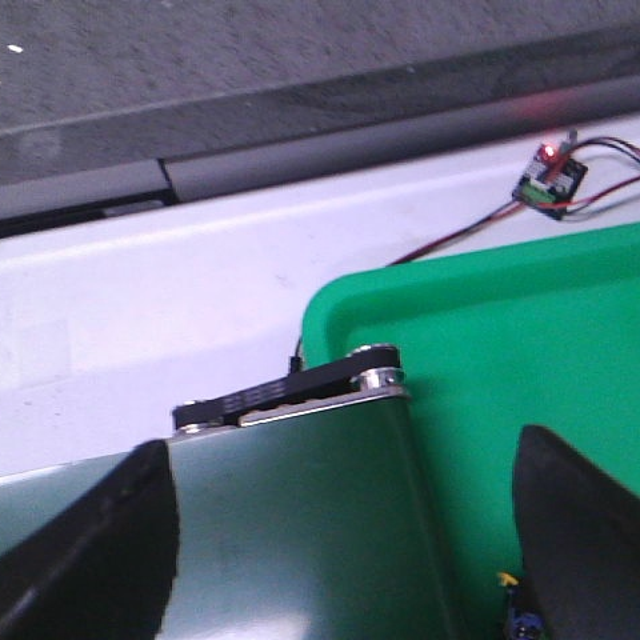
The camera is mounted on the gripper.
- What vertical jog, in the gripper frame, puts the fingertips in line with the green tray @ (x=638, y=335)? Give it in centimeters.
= down 7.9
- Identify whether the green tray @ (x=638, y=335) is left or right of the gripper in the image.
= right
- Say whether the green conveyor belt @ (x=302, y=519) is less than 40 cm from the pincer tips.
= yes
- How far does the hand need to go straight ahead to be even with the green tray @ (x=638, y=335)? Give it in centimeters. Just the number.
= 25.4
